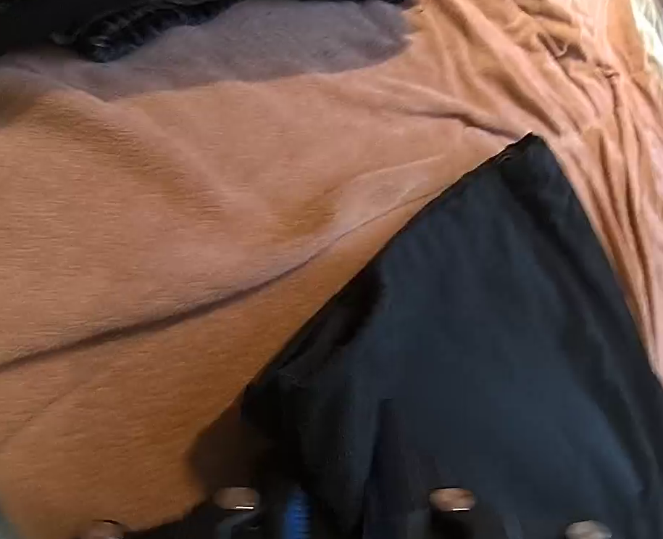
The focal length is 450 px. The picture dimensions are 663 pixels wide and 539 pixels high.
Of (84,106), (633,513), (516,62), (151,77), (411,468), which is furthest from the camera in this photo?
(516,62)

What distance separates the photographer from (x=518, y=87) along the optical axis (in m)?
0.290

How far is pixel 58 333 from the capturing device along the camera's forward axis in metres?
0.097

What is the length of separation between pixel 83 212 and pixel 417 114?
167mm

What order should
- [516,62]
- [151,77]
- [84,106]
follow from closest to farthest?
[84,106], [151,77], [516,62]

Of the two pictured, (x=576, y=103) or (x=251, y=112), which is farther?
(x=576, y=103)

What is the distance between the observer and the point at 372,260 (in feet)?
0.528

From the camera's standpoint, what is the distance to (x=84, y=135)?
0.113 meters

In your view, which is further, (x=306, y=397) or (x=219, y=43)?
(x=219, y=43)

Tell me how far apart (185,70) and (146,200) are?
6.0 centimetres

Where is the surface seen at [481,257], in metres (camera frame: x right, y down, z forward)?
(0.069, -0.006, 0.200)

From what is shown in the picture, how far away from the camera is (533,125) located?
29.6cm

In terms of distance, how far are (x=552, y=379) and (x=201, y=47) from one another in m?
0.224

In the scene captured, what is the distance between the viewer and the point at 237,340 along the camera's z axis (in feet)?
0.417

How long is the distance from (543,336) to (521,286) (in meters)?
0.028

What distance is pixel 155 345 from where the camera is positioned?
0.370 ft

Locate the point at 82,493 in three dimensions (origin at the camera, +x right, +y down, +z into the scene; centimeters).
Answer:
(-6.3, 5.5, 9.0)

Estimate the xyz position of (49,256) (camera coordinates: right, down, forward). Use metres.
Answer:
(-0.074, -0.004, 0.100)

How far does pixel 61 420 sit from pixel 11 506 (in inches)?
1.10

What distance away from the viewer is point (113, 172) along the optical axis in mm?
116

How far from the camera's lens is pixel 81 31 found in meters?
0.114

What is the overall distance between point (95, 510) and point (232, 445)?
43mm

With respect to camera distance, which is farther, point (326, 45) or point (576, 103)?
point (576, 103)
